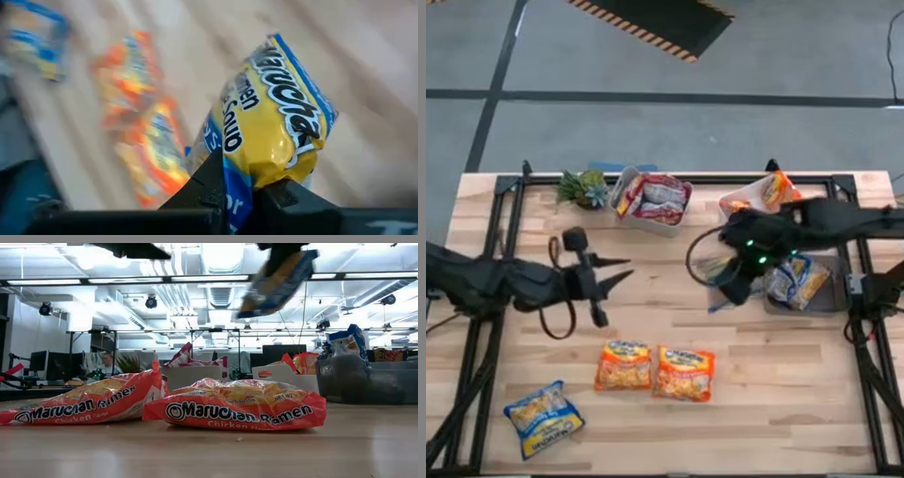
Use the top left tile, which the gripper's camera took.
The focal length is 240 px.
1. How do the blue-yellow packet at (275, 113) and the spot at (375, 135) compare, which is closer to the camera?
the blue-yellow packet at (275, 113)
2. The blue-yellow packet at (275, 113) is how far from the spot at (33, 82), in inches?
21.7 inches
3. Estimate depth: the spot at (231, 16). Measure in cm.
34.9 centimetres
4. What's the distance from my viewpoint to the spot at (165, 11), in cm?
38.8 centimetres
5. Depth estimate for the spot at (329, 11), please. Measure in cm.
30.3 centimetres
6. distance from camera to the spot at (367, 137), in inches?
11.0 inches
